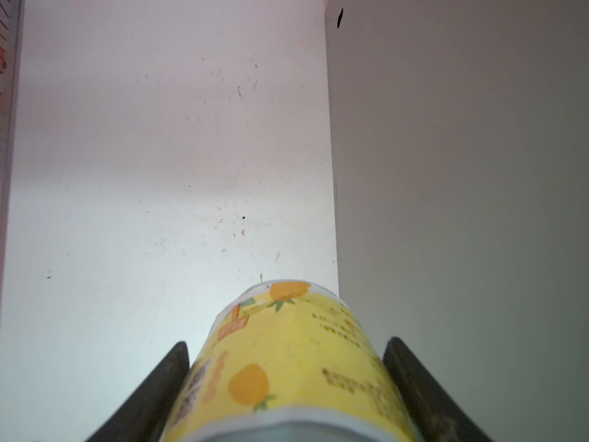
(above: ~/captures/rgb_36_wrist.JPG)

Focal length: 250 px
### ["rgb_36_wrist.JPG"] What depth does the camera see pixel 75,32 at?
34 centimetres

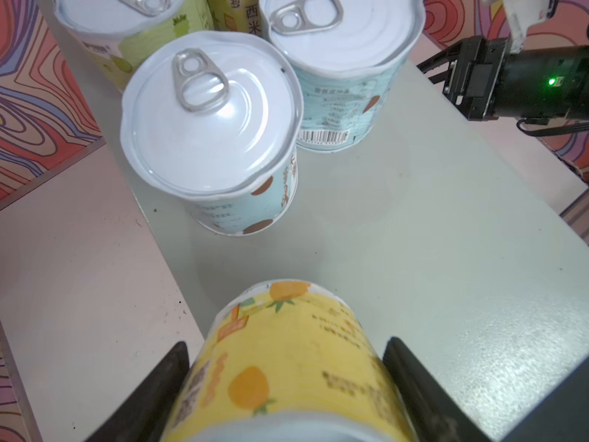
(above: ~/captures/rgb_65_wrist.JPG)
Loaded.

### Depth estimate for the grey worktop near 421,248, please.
15 centimetres

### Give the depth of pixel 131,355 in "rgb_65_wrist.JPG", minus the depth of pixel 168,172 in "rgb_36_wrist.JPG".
11 centimetres

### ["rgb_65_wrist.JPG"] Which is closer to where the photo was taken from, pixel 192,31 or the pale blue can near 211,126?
the pale blue can near 211,126

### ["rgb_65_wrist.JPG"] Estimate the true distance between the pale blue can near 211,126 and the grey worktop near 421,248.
13 centimetres

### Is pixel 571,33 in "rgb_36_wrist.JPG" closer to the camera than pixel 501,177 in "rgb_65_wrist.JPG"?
yes

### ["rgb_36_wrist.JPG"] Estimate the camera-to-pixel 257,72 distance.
38 centimetres

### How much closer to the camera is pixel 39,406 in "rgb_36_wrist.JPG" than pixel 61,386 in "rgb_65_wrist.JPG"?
15 centimetres

